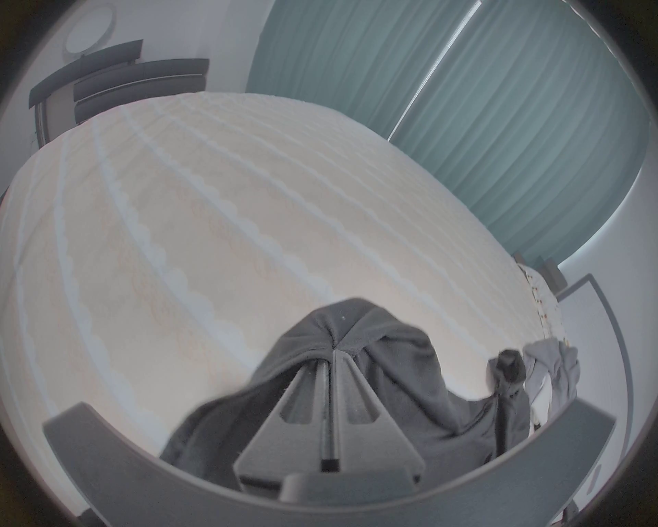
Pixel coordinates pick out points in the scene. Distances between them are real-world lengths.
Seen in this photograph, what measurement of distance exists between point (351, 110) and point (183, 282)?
1.548m

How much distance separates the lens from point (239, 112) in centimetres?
31.4

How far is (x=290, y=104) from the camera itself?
1.798 feet

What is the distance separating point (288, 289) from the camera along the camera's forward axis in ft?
0.443

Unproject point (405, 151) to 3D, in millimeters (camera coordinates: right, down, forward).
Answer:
(556, -802, 1083)

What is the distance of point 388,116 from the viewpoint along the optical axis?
3.268ft

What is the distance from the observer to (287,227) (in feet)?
0.556

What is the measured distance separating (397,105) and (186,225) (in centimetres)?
144.1

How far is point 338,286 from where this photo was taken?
156 mm

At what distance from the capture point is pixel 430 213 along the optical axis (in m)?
0.387

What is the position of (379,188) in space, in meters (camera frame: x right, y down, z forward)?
(0.100, -0.145, 0.325)

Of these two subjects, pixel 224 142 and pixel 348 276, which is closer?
pixel 348 276

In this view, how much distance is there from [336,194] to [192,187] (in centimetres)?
18.0

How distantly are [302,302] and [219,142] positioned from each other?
0.882 ft

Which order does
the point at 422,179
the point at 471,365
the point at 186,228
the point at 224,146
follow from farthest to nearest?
the point at 422,179, the point at 224,146, the point at 471,365, the point at 186,228

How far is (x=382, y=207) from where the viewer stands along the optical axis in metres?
0.282

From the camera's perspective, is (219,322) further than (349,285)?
No

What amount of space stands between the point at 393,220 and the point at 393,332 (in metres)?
0.189

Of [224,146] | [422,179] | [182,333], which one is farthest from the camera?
[422,179]

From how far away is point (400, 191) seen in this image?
0.372 metres

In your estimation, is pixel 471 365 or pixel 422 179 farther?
pixel 422 179

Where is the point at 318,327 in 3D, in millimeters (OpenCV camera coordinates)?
(-7, 44, 120)

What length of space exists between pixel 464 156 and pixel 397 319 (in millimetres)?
1352
